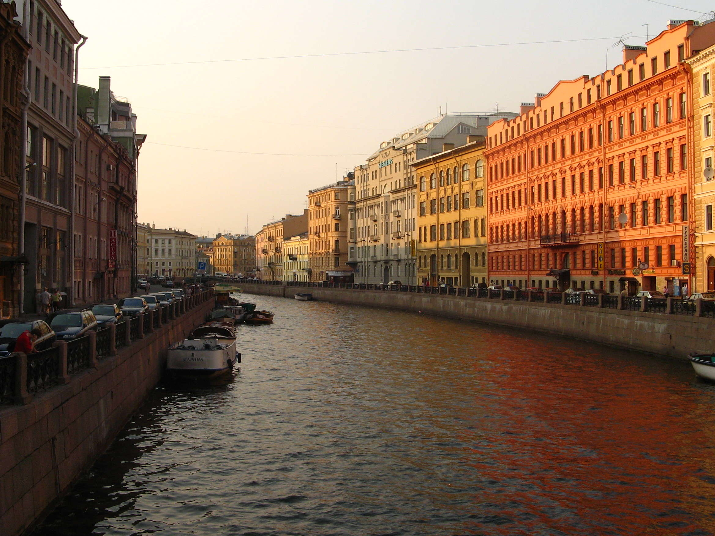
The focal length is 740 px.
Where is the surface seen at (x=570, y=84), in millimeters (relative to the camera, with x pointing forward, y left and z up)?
(64040, -18351, 15772)

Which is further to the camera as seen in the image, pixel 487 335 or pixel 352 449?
pixel 487 335

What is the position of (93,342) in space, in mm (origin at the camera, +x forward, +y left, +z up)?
(16560, 5921, -1674)

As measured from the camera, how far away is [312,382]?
29.3m

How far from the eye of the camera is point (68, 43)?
45813mm

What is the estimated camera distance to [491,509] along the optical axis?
13976 millimetres

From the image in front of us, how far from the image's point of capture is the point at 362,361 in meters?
35.7

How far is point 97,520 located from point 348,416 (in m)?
10.3

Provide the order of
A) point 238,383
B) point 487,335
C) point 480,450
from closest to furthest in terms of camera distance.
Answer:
point 480,450 < point 238,383 < point 487,335

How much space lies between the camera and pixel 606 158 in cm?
5795

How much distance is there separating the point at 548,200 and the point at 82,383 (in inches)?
2326

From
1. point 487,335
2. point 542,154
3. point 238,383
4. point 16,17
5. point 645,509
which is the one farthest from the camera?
point 542,154

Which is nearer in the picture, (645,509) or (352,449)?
(645,509)

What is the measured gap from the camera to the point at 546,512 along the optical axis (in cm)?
1379

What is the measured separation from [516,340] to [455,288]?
22103mm

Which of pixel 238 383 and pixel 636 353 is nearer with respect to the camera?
pixel 238 383

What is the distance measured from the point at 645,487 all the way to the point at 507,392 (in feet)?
37.2

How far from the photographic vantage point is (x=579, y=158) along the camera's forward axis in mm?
62312

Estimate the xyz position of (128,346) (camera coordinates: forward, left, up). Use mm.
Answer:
(22023, 6820, -2352)

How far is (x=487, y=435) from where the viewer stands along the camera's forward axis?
19817 mm

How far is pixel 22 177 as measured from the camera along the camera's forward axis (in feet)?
117

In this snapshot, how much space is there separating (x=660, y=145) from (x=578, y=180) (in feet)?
40.3

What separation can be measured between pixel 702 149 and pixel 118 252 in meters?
48.3
